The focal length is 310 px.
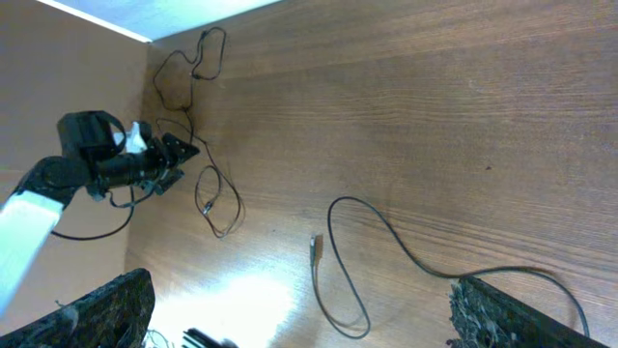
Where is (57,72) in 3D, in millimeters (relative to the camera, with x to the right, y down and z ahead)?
(-621, -253, 775)

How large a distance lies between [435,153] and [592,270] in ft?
0.70

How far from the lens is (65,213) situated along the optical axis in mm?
820

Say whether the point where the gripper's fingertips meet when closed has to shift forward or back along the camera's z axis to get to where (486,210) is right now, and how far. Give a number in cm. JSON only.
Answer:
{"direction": "forward", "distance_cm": 30.5}

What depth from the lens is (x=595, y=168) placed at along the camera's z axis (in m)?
0.34

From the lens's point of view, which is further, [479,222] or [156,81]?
[156,81]

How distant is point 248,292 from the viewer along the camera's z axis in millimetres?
634

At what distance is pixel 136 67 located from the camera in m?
0.91

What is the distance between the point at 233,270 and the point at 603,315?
579 mm

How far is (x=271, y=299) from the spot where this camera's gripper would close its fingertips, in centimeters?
54.7

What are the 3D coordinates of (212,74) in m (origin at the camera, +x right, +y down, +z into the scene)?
(-0.223, -0.236, 0.748)

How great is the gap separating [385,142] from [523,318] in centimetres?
43.3

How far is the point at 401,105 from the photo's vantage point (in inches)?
18.69

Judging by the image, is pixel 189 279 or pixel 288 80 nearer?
pixel 288 80

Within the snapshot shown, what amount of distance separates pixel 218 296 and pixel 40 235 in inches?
14.76

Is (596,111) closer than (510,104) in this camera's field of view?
Yes

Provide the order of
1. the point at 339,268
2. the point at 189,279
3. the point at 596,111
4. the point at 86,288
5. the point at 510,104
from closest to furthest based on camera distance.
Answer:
the point at 596,111
the point at 510,104
the point at 339,268
the point at 189,279
the point at 86,288

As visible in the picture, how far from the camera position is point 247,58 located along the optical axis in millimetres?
680

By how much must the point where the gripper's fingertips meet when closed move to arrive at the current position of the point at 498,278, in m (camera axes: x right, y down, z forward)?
(0.240, 0.096, 0.293)

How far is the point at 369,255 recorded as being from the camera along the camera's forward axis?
0.49m

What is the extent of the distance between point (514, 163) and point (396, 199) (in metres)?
0.16

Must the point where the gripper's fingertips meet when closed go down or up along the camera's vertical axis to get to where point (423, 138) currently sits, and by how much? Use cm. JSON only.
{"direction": "up", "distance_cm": 8.5}

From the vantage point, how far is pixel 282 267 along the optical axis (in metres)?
0.59

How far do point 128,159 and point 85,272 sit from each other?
563 millimetres

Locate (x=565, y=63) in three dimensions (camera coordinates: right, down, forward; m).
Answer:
(0.303, -0.129, 0.363)

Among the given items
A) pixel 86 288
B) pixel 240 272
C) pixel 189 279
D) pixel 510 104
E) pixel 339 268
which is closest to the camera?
pixel 510 104

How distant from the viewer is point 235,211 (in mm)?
672
